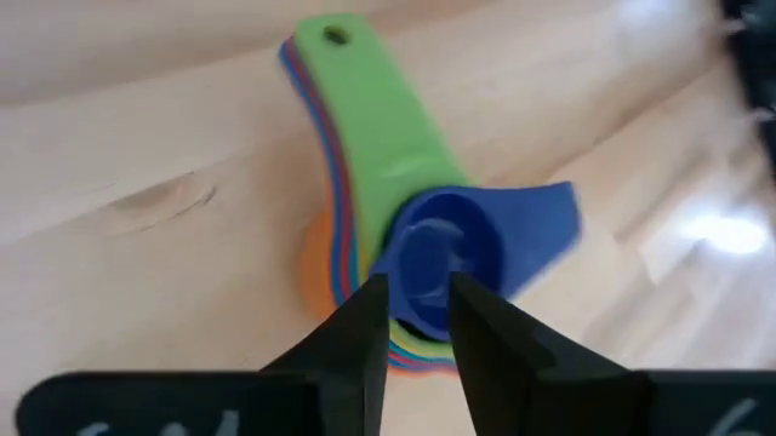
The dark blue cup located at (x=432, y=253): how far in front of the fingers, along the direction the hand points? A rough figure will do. About 4 centimetres.
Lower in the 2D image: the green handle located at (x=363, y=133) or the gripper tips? In the 2D image, the gripper tips appear lower than the green handle located at (x=363, y=133).
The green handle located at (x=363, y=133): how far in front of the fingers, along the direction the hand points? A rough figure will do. About 5 centimetres.
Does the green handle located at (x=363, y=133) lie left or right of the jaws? Pretty sure it's left.
